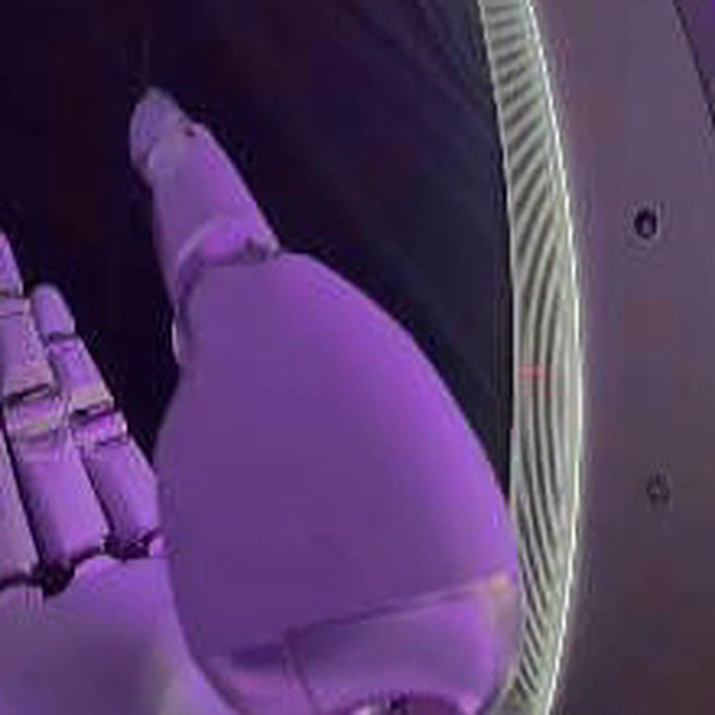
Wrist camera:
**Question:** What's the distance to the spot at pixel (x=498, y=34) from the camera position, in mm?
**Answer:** Estimated at 1437mm.

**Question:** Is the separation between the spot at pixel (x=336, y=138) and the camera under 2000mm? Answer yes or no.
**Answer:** yes

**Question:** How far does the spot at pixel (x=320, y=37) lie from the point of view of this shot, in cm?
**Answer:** About 84.7cm.

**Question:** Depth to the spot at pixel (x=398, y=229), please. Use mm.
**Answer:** Around 963mm.

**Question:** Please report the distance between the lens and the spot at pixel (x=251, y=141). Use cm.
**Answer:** About 70.0cm from the camera.

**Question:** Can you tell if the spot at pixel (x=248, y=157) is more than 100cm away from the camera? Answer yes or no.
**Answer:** no

